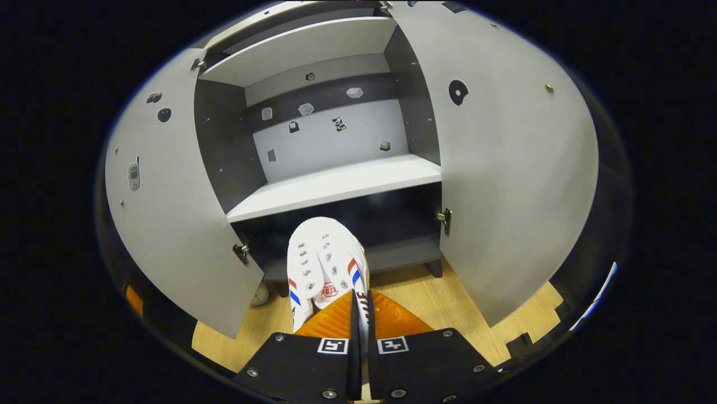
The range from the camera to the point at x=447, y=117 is 21.4 cm.
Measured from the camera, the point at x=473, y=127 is 16.6 cm away.
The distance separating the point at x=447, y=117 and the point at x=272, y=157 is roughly 53.5 cm.
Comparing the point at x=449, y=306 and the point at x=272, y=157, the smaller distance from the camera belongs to the point at x=449, y=306.
